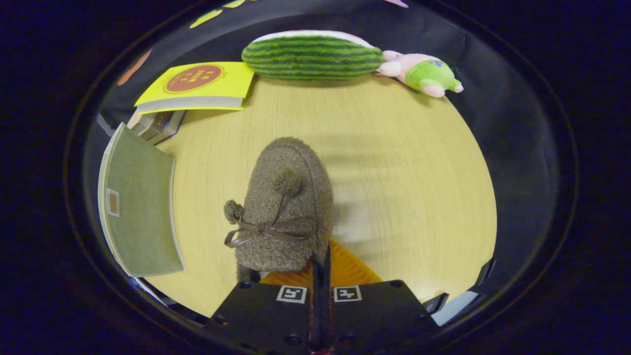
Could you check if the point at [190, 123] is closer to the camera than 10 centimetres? no
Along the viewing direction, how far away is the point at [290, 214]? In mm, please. 114 millimetres
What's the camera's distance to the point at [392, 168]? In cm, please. 22.5 centimetres
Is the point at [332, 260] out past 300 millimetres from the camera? no
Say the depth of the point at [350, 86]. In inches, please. 11.3 inches
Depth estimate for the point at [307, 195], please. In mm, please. 125 millimetres
